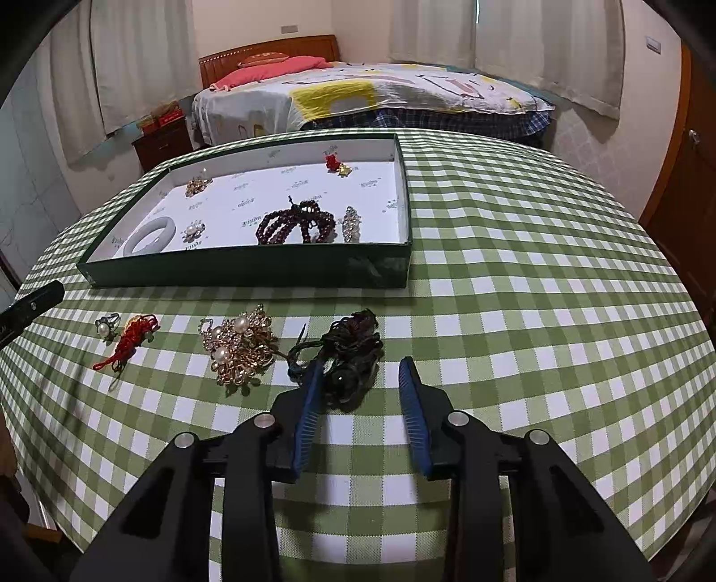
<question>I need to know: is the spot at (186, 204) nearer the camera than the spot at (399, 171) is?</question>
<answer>no</answer>
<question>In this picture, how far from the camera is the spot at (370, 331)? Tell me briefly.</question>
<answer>14.5 cm or so.</answer>
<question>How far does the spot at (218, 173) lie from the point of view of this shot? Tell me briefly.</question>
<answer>The depth is 31.1 cm.</answer>
